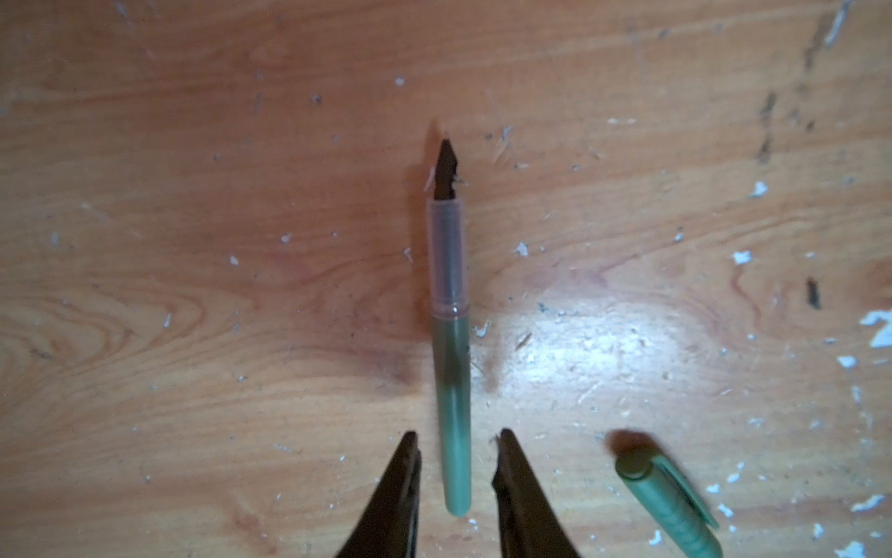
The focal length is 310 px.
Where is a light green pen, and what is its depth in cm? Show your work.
Location: (450, 328)
Endpoints: (443, 140), (458, 516)
Size in the image = sqrt((458 - 443)^2 + (516 - 140)^2) = 376 px
Real size: about 12.2 cm
Depth = focal length * real size / size in the image = 310 * 12.2 / 376 = 10.1 cm
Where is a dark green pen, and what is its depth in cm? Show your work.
Location: (648, 473)
Endpoints: (655, 519), (692, 488)
Size in the image = sqrt((692 - 655)^2 + (519 - 488)^2) = 48 px
Real size: about 1.8 cm
Depth = focal length * real size / size in the image = 310 * 1.8 / 48 = 11.6 cm
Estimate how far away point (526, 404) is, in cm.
11.1
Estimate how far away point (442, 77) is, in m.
0.079
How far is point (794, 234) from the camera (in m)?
0.090
